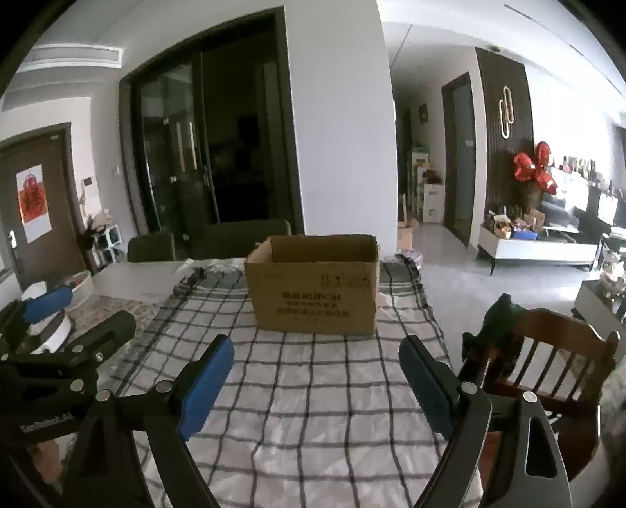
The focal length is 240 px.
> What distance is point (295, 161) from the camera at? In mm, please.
1335 millimetres.
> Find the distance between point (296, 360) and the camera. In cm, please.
39.4 centimetres.
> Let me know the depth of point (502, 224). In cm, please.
167.3 centimetres.
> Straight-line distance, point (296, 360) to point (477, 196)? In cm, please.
259.0 centimetres.
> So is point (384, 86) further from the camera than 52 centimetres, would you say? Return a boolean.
True
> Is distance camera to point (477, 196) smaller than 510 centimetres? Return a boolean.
True
